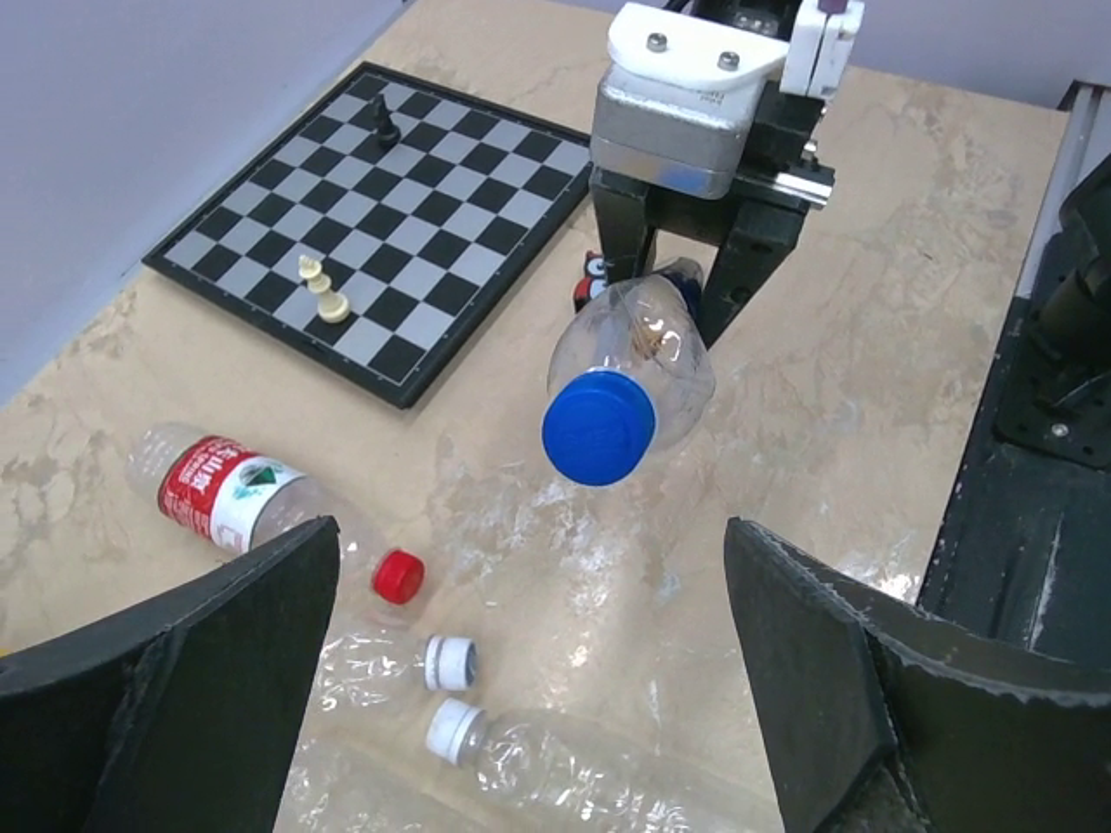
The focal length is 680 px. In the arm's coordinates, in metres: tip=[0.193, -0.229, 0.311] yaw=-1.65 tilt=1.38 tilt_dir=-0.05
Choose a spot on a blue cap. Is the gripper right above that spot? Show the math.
Blue cap: at (599, 424)
Going straight down, the gripper lands at: (615, 717)
Gap right in the image: about 0.015 m (measured parallel to the ground, though from here the point appears left of the landing spot)
Gap up in the image: about 0.042 m
Image right, in the arm's axes = (cos(yaw), sin(yaw)) = (cos(-1.65), sin(-1.65)) = (-0.079, -0.997)
Image up, in the arm's axes = (-sin(yaw), cos(yaw)) = (0.997, -0.079)
Move = gap right * image right + gap up * image up = 0.015 * (-0.079, -0.997) + 0.042 * (0.997, -0.079) = (0.041, -0.018) m
New position = tip + move = (0.193, -0.229) + (0.041, -0.018) = (0.234, -0.247) m
Length of the move = sqrt(0.041^2 + (-0.018)^2) = 0.045 m
Lined up (within 0.02 m)? 0.045 >= 0.02, so no
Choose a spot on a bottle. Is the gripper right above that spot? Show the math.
Bottle: at (631, 347)
Going straight down, the gripper lands at: (615, 717)
Gap right in the image: about 0.024 m
Gap up in the image: about 0.083 m
Image right, in the arm's axes = (cos(yaw), sin(yaw)) = (cos(-1.65), sin(-1.65)) = (-0.079, -0.997)
Image up, in the arm's axes = (-sin(yaw), cos(yaw)) = (0.997, -0.079)
Move = gap right * image right + gap up * image up = 0.024 * (-0.079, -0.997) + 0.083 * (0.997, -0.079) = (0.081, -0.030) m
New position = tip + move = (0.193, -0.229) + (0.081, -0.030) = (0.274, -0.259) m
Length of the move = sqrt(0.081^2 + (-0.030)^2) = 0.086 m
Lined up (within 0.02 m)? 0.086 >= 0.02, so no
